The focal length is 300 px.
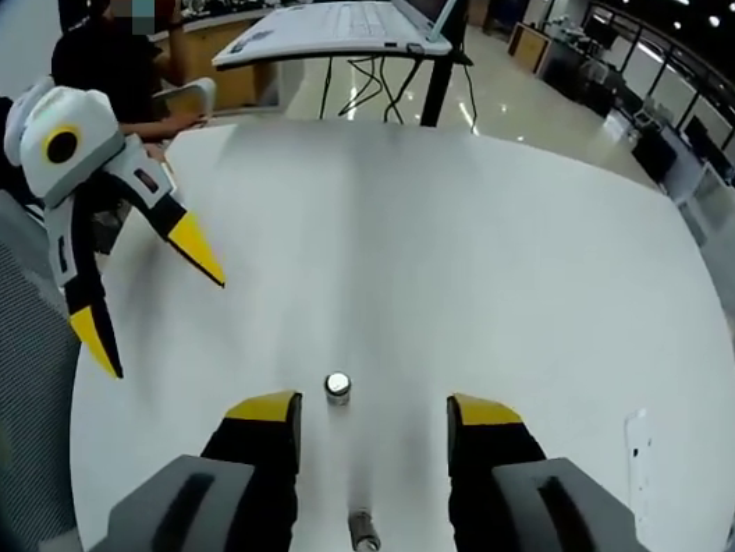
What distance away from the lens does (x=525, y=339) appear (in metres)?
0.24

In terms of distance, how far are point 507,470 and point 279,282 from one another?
8.91 inches

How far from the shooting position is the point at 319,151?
13.64 inches

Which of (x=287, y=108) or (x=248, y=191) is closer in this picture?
(x=248, y=191)

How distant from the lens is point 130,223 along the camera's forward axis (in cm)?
26.4

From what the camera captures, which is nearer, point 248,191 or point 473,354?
point 473,354

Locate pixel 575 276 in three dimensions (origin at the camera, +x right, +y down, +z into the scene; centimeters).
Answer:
(24.5, 0.2, 28.6)

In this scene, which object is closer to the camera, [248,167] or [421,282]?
[421,282]

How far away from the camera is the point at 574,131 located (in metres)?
2.33

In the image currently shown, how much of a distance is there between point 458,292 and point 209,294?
0.22 metres

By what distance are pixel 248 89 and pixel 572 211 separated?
196.9 centimetres

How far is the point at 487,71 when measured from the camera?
2840 millimetres

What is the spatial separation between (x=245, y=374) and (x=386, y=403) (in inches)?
4.27

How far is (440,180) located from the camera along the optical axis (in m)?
0.34

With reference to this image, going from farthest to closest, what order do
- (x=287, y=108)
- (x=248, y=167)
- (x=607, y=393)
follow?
(x=287, y=108) > (x=248, y=167) > (x=607, y=393)

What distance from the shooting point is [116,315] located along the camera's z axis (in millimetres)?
208

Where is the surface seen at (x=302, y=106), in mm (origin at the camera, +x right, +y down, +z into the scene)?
(-459, -1193, 1808)

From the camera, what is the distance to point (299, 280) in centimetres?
25.0

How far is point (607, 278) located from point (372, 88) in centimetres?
237.2

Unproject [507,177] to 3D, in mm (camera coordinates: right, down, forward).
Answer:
(194, -136, 362)

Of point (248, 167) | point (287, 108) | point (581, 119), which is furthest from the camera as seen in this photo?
point (581, 119)

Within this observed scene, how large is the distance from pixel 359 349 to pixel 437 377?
0.07 meters

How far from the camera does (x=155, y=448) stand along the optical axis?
0.519 feet
